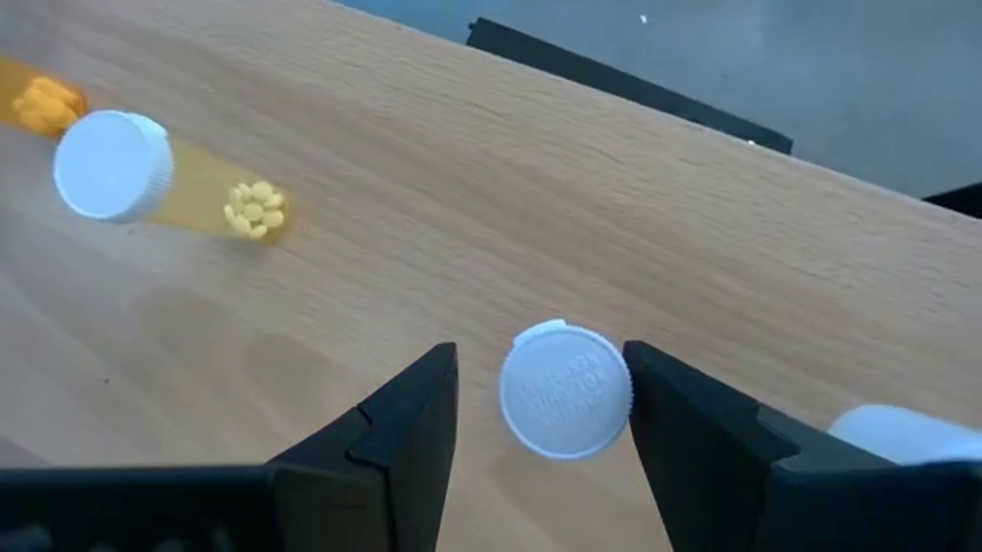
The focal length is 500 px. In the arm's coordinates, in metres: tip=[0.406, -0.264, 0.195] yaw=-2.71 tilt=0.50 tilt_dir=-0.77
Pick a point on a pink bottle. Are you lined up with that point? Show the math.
Pink bottle: at (568, 390)
Going straight down, the gripper lands at: (550, 361)
Gap right in the picture ≈ 0.005 m
Gap up in the picture ≈ -0.004 m
Picture right, in the arm's axes = (cos(yaw), sin(yaw)) = (cos(-2.71), sin(-2.71)) = (-0.908, -0.418)
Picture up, in the arm's axes = (-sin(yaw), cos(yaw)) = (0.418, -0.908)
Move = gap right × picture right + gap up × picture up = 0.005 × (-0.908, -0.418) + (-0.004) × (0.418, -0.908) = (-0.006, 0.002) m
New position = tip + move = (0.406, -0.264) + (-0.006, 0.002) = (0.400, -0.262) m
Length of the move = √((-0.006)² + 0.002²) = 0.006 m
Lined up (within 0.02 m)? 0.006 < 0.02, so yes
